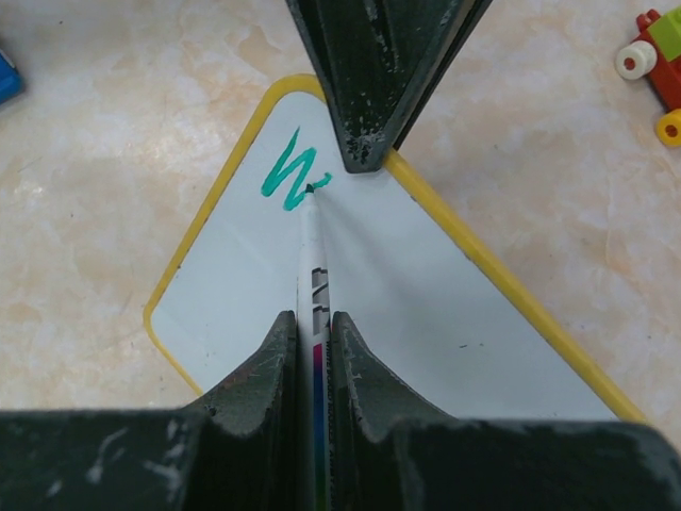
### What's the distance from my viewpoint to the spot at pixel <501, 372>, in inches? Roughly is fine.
7 inches, roughly.

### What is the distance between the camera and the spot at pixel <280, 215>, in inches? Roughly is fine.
That's 8 inches.

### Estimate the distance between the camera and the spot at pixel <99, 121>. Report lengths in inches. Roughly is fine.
I'd say 13 inches.

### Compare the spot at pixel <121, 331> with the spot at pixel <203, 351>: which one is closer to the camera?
Closer: the spot at pixel <203, 351>

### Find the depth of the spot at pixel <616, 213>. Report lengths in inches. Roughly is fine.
About 14 inches from the camera.

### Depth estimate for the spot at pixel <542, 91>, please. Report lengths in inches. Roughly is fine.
The spot at pixel <542, 91> sits about 15 inches away.

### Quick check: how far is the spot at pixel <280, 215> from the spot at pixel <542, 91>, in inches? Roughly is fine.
It comes to 11 inches.

